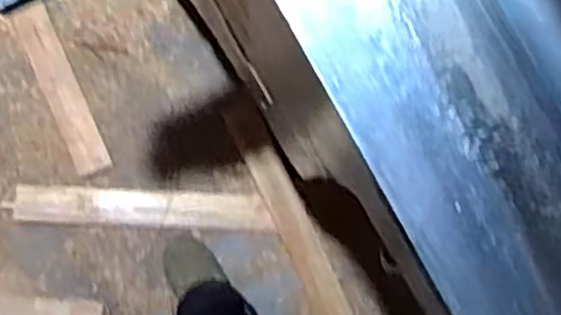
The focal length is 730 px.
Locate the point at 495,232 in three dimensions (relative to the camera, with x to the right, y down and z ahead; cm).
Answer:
(15.9, 5.6, 54.2)

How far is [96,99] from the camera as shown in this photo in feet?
4.301

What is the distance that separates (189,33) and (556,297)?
3.059 feet

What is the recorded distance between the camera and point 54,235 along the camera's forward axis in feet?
4.238

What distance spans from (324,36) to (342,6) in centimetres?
2.7

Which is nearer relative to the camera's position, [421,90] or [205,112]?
[421,90]

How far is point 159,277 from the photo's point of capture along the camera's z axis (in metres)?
1.320

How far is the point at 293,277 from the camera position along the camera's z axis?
4.300 feet

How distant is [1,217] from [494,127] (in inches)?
39.08

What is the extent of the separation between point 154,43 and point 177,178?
9.84 inches

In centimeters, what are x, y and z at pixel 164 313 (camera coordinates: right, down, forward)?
(-20.6, 27.7, 131.4)

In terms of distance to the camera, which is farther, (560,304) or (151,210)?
(151,210)

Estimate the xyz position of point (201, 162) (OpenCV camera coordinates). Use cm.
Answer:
(-14.2, 0.9, 132.6)

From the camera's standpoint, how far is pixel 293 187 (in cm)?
129.9

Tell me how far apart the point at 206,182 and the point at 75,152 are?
0.238 meters

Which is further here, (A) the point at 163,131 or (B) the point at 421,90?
(A) the point at 163,131

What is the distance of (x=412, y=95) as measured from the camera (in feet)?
1.789

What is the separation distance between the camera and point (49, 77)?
1312 mm

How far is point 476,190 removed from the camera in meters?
0.543

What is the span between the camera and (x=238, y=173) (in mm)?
1322

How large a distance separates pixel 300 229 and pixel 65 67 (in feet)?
1.668
